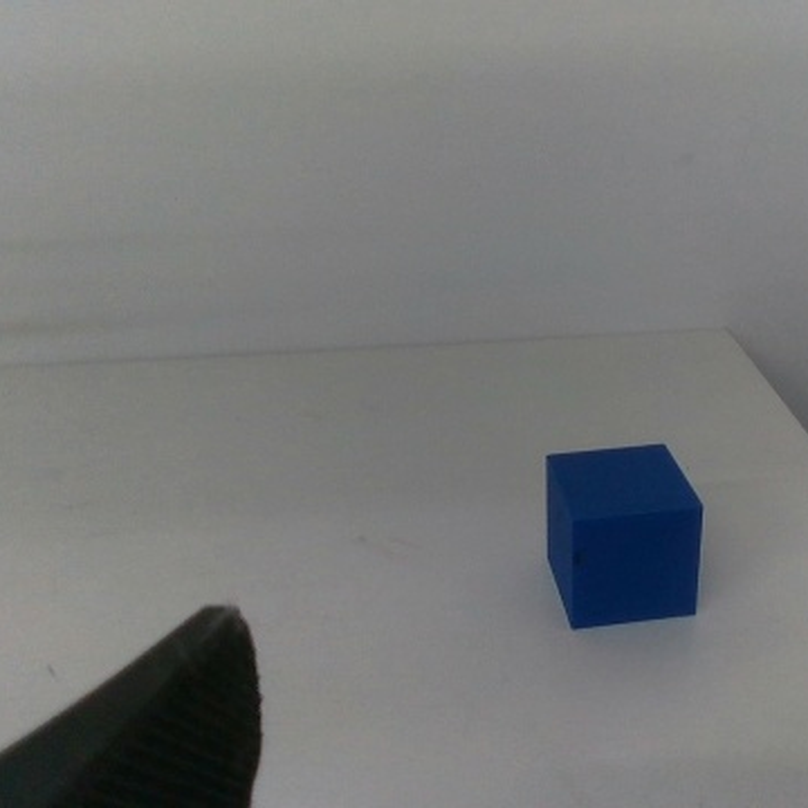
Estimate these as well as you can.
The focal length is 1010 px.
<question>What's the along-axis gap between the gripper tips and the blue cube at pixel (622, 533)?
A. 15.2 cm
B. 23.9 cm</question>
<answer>B. 23.9 cm</answer>
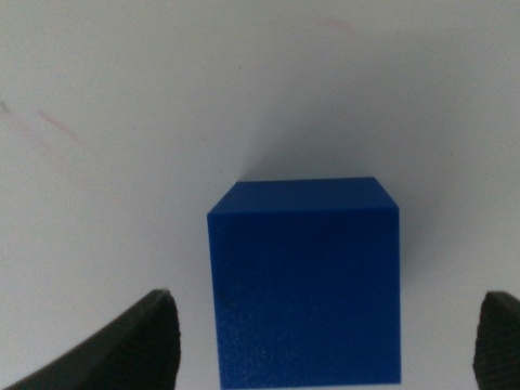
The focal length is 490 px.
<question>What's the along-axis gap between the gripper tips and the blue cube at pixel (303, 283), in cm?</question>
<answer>1.7 cm.</answer>
